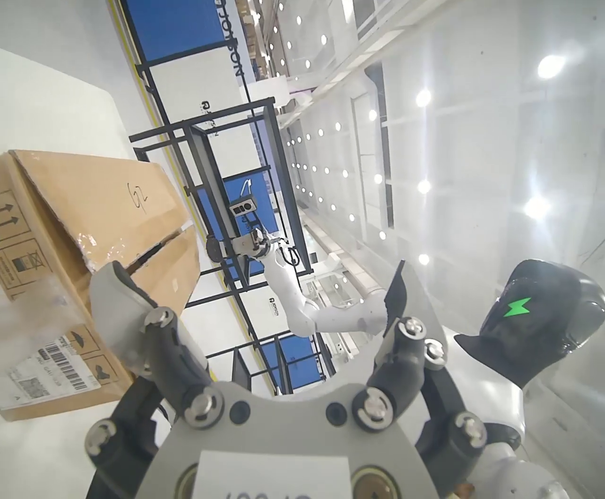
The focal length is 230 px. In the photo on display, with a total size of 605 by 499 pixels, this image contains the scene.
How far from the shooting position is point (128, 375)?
19.1 cm

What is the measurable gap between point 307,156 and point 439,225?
4.011m

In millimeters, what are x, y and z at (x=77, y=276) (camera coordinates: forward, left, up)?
(178, 175, -19)

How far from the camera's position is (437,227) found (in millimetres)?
4828

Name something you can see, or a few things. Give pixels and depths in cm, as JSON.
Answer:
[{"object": "box", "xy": [95, 212], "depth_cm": 20.9}]

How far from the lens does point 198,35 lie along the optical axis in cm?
232.1

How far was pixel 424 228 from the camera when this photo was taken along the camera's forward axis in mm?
5058

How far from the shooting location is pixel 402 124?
4.682 meters

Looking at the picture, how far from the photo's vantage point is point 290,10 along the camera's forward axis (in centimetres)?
480.9

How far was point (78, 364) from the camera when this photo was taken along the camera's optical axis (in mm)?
184

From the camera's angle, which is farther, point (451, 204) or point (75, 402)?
point (451, 204)

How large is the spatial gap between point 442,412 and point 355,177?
6.480 m

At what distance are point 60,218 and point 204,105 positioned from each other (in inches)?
121.97

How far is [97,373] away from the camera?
187 mm

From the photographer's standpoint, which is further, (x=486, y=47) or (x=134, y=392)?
(x=486, y=47)

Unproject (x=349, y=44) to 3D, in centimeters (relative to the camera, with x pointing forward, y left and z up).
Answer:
(437.2, -122.8, 427.3)

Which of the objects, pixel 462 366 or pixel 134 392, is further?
pixel 462 366

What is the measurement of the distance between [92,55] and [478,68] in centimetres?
522.3
